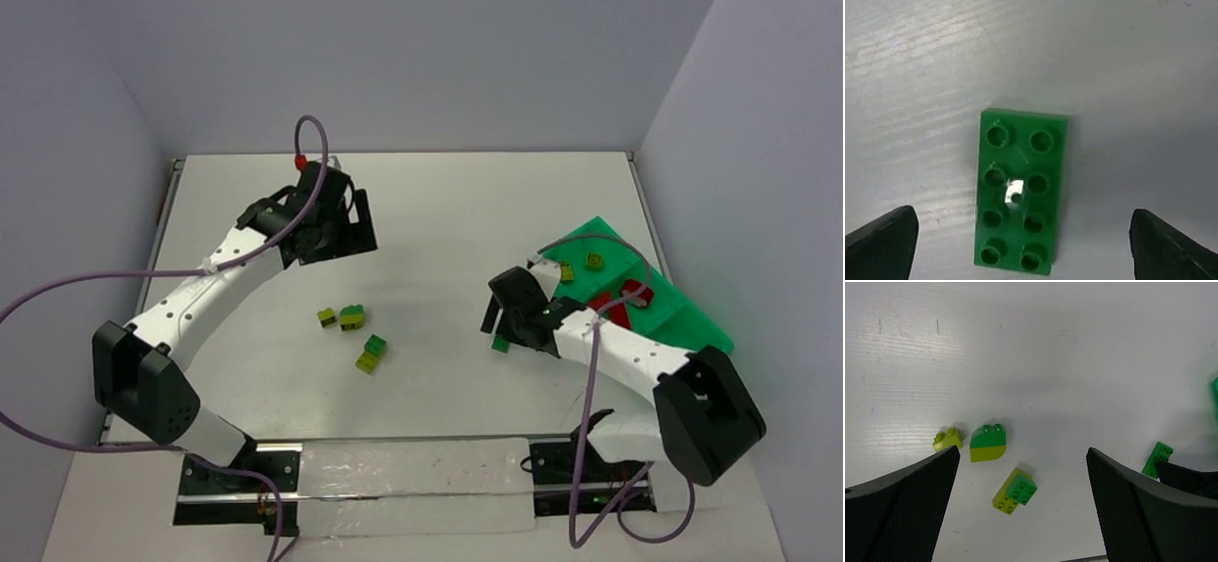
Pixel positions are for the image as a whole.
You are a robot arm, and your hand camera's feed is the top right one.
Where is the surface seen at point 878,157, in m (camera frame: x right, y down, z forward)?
(-0.062, 0.007, 0.182)

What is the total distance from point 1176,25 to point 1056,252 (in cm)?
9.6

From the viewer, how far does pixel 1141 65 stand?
15.7 cm

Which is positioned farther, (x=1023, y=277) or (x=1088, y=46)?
(x=1023, y=277)

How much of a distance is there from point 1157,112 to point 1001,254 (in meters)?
0.079

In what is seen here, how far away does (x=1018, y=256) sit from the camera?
0.568 ft

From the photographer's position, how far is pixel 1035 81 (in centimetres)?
16.4

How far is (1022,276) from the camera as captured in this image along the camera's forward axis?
0.601ft

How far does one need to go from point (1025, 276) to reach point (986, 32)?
99 millimetres

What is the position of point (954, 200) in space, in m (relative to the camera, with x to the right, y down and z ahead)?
(-0.031, 0.025, 0.180)

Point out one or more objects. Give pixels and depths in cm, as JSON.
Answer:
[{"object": "brick", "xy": [1022, 192], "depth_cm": 16.7}]

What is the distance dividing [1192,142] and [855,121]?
130 mm

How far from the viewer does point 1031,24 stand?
0.526 feet

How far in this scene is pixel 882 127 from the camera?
0.586 feet

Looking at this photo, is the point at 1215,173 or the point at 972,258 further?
the point at 972,258

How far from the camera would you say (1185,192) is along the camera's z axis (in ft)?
0.539

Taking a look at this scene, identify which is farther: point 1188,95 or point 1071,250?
point 1071,250

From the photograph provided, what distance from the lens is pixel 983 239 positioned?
0.570 ft
